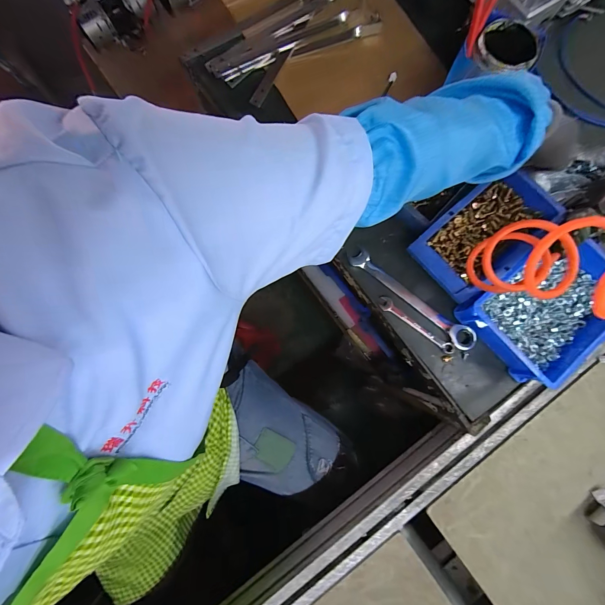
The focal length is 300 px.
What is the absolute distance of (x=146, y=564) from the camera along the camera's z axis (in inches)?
22.05

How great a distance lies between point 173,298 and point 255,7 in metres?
0.640

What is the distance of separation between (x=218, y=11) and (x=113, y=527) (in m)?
1.768

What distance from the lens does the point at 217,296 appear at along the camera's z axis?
0.643 ft

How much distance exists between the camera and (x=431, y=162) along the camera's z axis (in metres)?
0.273

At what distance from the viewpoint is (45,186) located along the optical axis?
0.114m

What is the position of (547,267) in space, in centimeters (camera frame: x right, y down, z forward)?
(27.6, -4.0, 34.1)

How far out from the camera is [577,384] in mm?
464

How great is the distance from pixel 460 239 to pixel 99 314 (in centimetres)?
46.2

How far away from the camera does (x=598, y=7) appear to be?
54.8 cm

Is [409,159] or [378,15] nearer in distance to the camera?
[409,159]

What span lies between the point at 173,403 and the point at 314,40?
0.622 metres

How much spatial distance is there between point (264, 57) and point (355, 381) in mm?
959

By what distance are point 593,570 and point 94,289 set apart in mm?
688

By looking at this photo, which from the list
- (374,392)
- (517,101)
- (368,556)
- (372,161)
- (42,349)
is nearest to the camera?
(42,349)

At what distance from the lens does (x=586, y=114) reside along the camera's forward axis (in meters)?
0.516

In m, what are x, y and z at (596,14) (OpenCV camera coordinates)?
(0.536, -0.523, 0.550)

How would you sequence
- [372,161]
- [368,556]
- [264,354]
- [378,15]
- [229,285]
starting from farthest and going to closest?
[264,354] → [378,15] → [368,556] → [372,161] → [229,285]

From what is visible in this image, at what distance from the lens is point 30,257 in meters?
0.120

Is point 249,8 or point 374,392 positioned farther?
point 374,392

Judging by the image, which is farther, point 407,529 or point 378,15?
point 378,15

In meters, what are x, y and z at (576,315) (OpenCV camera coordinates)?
(0.396, 0.018, 0.438)

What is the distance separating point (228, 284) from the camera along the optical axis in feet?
0.685
